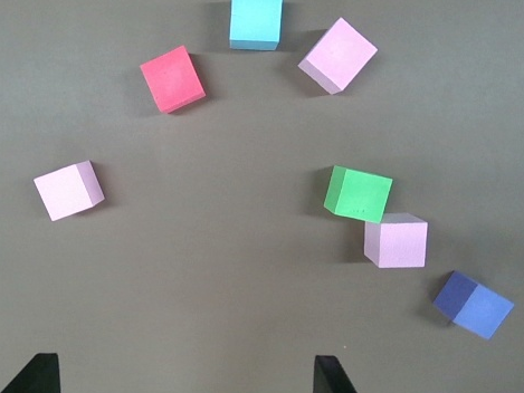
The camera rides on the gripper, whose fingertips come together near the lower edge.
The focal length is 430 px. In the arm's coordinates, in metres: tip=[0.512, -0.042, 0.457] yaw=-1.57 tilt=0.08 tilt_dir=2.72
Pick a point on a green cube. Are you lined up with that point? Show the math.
Green cube: at (359, 193)
Spot straight below the gripper: (217, 208)
Gap right in the image ~ 0.183 m
Gap up in the image ~ 0.025 m
Image right, in the arm's axes = (cos(yaw), sin(yaw)) = (cos(-1.57), sin(-1.57)) = (0.001, -1.000)
Image up, in the arm's axes = (-sin(yaw), cos(yaw)) = (1.000, 0.001)
Move = gap right * image right + gap up * image up = 0.183 * (0.001, -1.000) + 0.025 * (1.000, 0.001) = (0.025, -0.183) m
Target = tip + move = (0.512, -0.042) + (0.025, -0.183) = (0.537, -0.225) m
Distance to move = sqrt(0.025**2 + (-0.183)**2) = 0.185 m
Lined up (within 0.02 m)? 0.185 >= 0.02, so no
